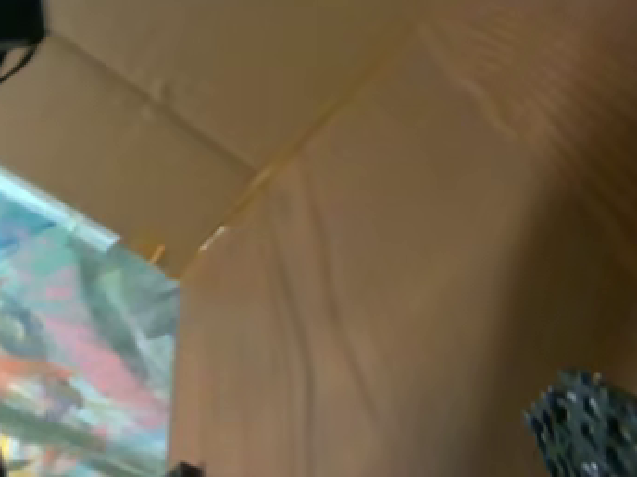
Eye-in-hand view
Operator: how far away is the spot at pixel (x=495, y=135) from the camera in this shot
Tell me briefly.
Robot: The spot at pixel (x=495, y=135) appears at a camera distance of 48.3 centimetres.
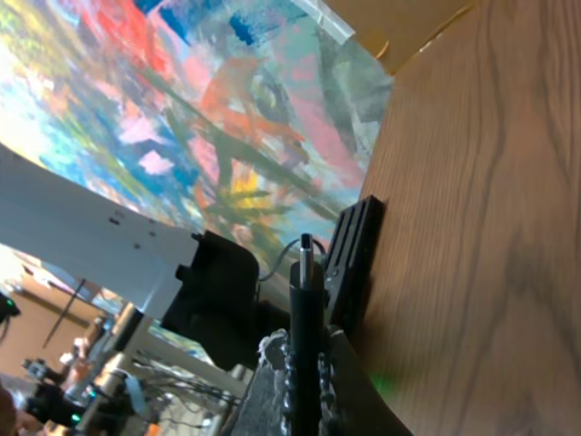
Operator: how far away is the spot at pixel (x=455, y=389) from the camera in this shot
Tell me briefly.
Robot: The spot at pixel (x=455, y=389) appears at a camera distance of 25.4 centimetres.
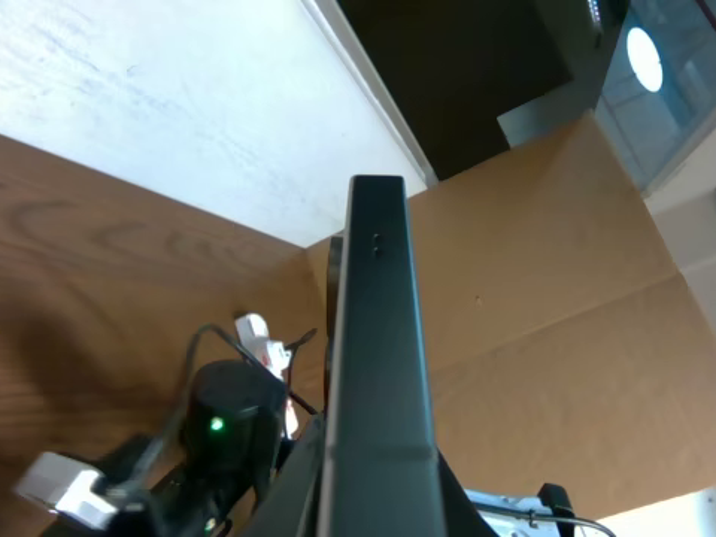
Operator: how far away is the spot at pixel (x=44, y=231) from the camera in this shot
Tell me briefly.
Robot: The spot at pixel (x=44, y=231) appears at a camera distance of 54.6 centimetres.
